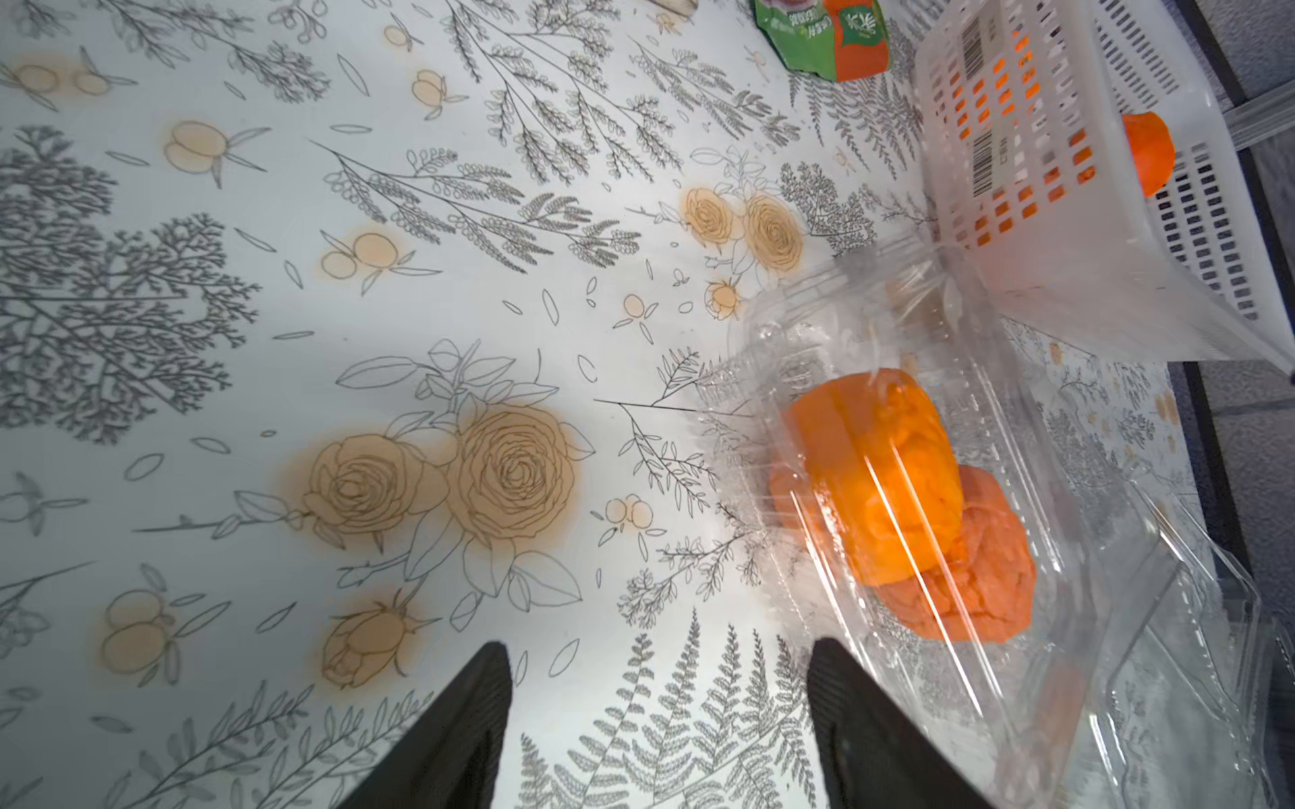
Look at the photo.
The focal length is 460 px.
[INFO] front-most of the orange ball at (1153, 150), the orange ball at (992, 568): the orange ball at (992, 568)
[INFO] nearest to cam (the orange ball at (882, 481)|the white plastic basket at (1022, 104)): the orange ball
